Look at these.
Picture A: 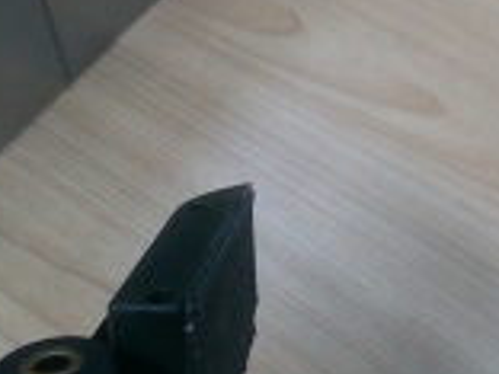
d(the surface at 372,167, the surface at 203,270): 12 cm
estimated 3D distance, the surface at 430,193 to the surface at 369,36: 6 cm
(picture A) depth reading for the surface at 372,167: 19 cm
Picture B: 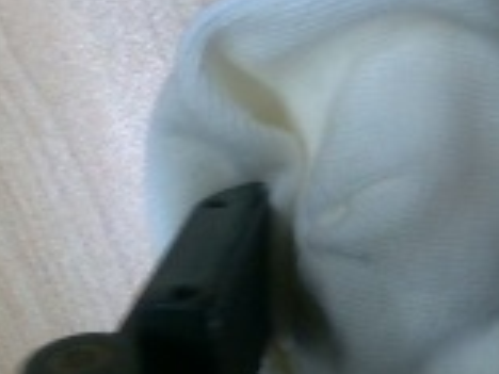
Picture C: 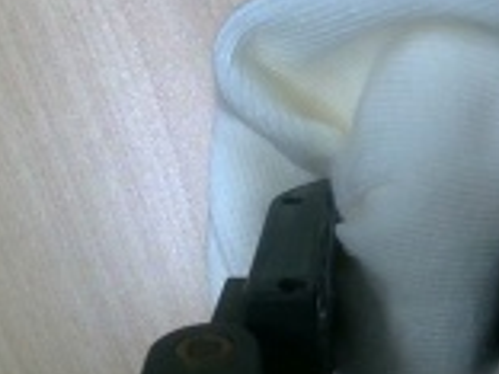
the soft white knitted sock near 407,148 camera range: 9 cm
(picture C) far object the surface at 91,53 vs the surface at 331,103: the surface at 91,53
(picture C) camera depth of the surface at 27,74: 18 cm
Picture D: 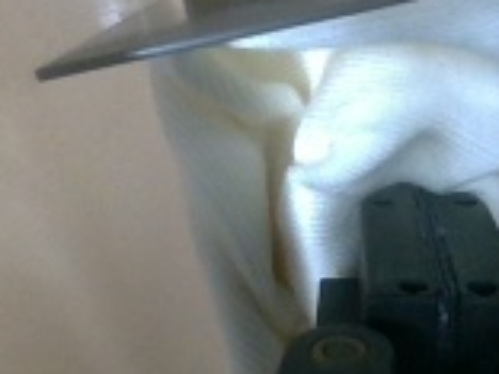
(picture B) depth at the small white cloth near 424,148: 8 cm
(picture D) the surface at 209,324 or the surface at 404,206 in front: the surface at 404,206
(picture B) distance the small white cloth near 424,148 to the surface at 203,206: 3 cm
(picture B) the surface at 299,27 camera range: 9 cm
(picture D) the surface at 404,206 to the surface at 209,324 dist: 5 cm
